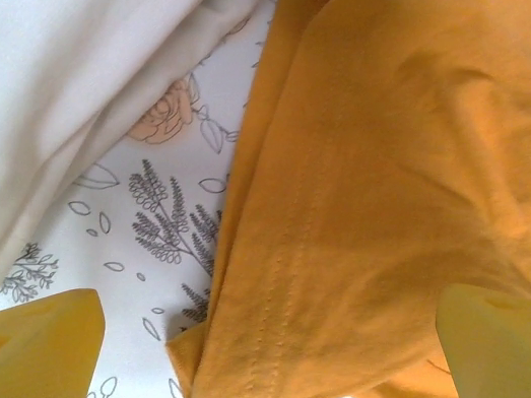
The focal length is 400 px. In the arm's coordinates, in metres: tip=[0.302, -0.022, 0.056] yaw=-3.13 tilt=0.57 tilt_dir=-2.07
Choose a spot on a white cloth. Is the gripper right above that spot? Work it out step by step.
White cloth: pixel (57, 49)
Where the gripper would land: (241, 275)
Offset right in the image ≈ -0.046 m
Offset up in the image ≈ 0.059 m
Image right, in the arm's axes = (cos(yaw), sin(yaw)) = (cos(-3.13), sin(-3.13)) = (-1.000, -0.012)
Image up, in the arm's axes = (-sin(yaw), cos(yaw)) = (0.012, -1.000)
Move = offset right · image right + offset up · image up = -0.046 · (-1.000, -0.012) + 0.059 · (0.012, -1.000) = (0.047, -0.058) m
New position = tip + move = (0.302, -0.022) + (0.047, -0.058) = (0.349, -0.080) m
Length of the move = √(0.047² + (-0.058)²) = 0.075 m
Lined up (within 0.02 m)? 0.075 ≥ 0.02, so no
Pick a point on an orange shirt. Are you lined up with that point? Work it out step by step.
Orange shirt: pixel (401, 140)
Where the gripper would land: (241, 275)
Offset right in the image ≈ 0.056 m
Offset up in the image ≈ 0.041 m
Image right, in the arm's axes = (cos(yaw), sin(yaw)) = (cos(-3.13), sin(-3.13)) = (-1.000, -0.012)
Image up, in the arm's axes = (-sin(yaw), cos(yaw)) = (0.012, -1.000)
Move = offset right · image right + offset up · image up = 0.056 · (-1.000, -0.012) + 0.041 · (0.012, -1.000) = (-0.056, -0.042) m
New position = tip + move = (0.302, -0.022) + (-0.056, -0.042) = (0.246, -0.064) m
Length of the move = √((-0.056)² + (-0.042)²) = 0.070 m
Lined up (within 0.02 m)? 0.070 ≥ 0.02, so no
